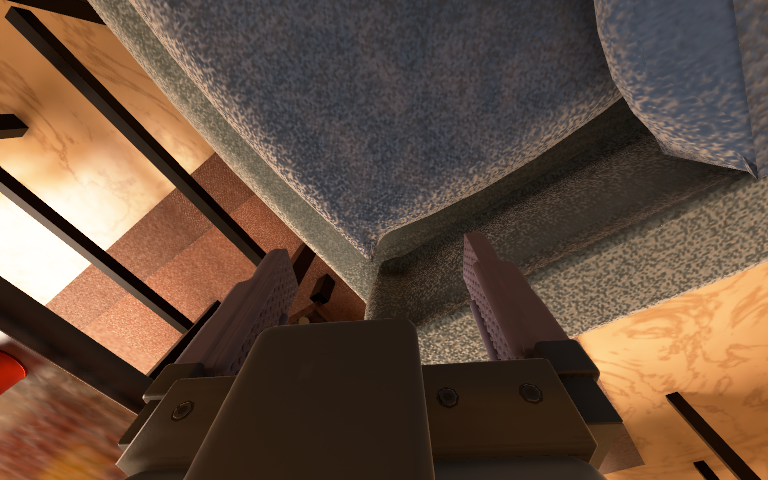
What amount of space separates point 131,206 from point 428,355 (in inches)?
56.23

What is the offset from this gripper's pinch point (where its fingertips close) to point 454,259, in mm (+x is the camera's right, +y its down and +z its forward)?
(109, 17, 264)

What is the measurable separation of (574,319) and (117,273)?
54.62 inches

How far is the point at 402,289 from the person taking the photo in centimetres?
46.7

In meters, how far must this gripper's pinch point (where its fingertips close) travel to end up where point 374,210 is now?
0.211

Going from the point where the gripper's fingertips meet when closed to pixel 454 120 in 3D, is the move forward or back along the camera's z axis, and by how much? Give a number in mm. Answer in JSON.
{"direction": "forward", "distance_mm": 153}

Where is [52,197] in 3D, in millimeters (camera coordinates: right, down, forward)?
(-1399, -179, 1193)

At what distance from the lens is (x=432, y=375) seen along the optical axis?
6.7 centimetres

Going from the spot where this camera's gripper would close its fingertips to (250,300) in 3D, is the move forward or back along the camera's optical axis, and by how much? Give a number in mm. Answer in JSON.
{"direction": "back", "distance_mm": 42}

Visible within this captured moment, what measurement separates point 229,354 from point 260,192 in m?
0.466

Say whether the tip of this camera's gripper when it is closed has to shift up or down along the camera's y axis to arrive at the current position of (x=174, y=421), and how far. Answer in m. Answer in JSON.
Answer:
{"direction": "down", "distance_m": 0.029}

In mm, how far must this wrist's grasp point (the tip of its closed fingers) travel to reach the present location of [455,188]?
230

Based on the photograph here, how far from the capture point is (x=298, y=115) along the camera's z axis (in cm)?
31.7

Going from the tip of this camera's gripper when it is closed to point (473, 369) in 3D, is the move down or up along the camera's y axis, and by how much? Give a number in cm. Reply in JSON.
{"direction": "down", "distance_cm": 1.9}

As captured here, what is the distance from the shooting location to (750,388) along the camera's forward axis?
4.905 feet

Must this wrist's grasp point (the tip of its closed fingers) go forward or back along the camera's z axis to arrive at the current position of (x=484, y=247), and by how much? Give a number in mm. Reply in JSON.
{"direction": "back", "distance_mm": 26}

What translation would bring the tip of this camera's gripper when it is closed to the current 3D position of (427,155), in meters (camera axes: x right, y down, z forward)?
(0.055, -0.111, 0.171)

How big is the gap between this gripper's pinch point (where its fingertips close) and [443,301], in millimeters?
254

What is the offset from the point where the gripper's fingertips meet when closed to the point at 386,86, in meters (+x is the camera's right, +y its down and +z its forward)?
(0.007, -0.175, 0.142)

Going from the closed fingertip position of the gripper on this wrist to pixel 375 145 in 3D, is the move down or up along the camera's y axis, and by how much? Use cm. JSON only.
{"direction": "up", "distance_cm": 12.2}
